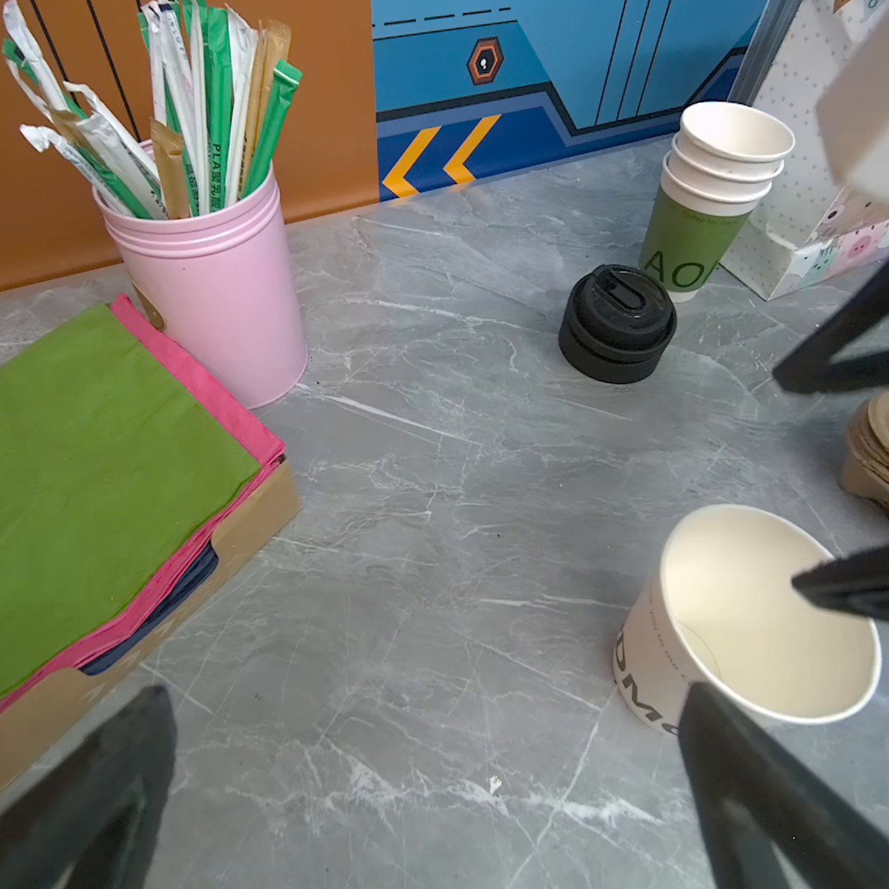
Operator: One statement says the black sip lid is right of the image centre; another says it is left. Which should be rejected, the first or the second?
Robot: The second
Operator: If you spun the picture half a turn, which of the white paper cup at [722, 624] or the black sip lid would sit lower in the frame?
Robot: The black sip lid
Operator: Seen from the wrist camera, if a straight sideways move brings the gripper against the white paper cup, which side of the white paper cup, left or right, stays untouched?
Robot: Right
Operator: Cropping slivers off the image's lower edge, which object is lost sooner, the white paper cup or the black sip lid?
Robot: The white paper cup
